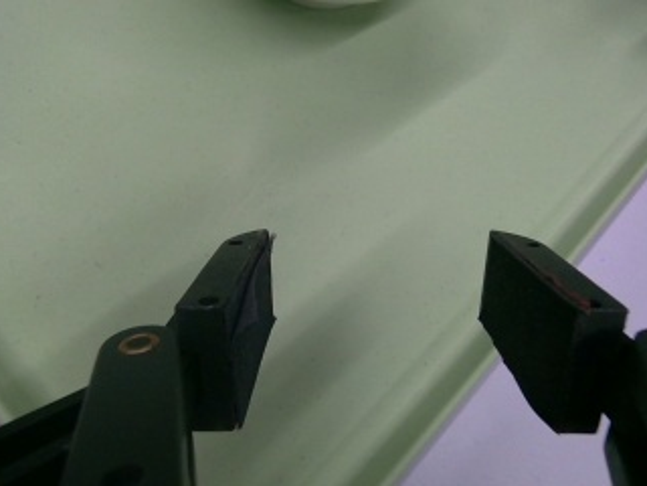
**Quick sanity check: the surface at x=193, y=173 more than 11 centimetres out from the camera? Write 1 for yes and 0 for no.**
1

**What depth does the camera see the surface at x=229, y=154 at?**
15.9 centimetres

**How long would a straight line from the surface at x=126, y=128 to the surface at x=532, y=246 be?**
13.6 centimetres

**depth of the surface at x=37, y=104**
15.1 centimetres

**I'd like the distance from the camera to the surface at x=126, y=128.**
15.4 centimetres

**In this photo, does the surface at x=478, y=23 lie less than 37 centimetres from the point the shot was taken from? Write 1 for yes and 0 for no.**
1

